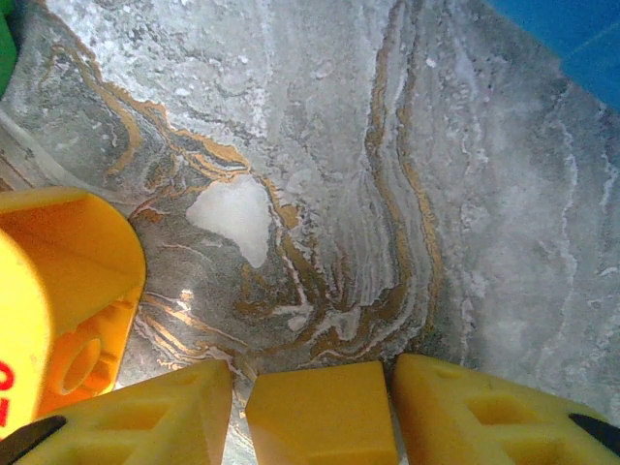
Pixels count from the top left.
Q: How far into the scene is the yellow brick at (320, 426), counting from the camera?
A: 3.0 inches
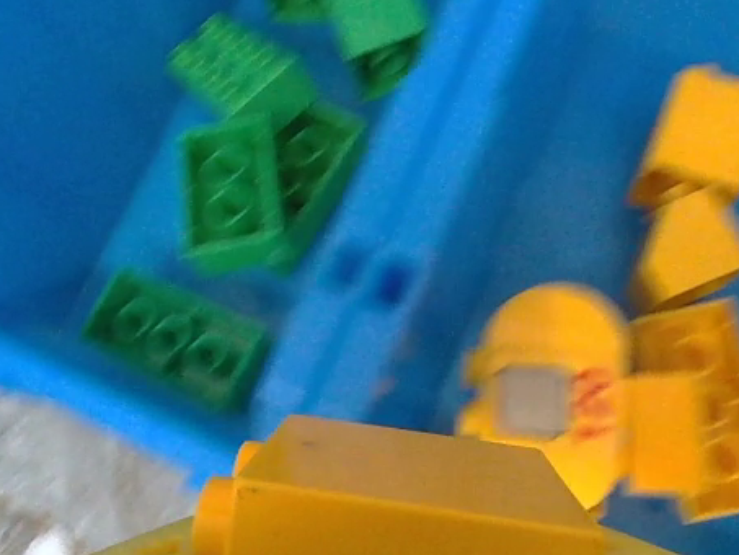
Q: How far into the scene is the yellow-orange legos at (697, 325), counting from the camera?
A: 8.1 inches
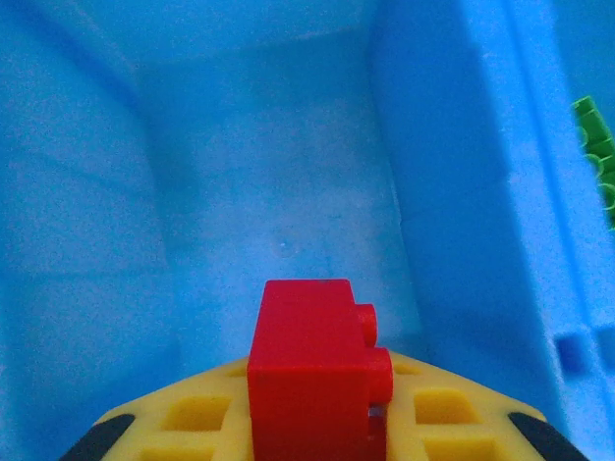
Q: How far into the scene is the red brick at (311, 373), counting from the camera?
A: 2.4 inches
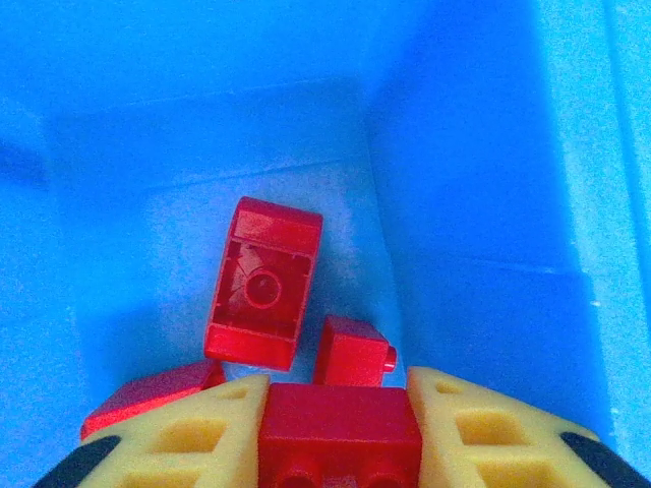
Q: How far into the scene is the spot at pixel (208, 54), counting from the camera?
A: 5.3 inches
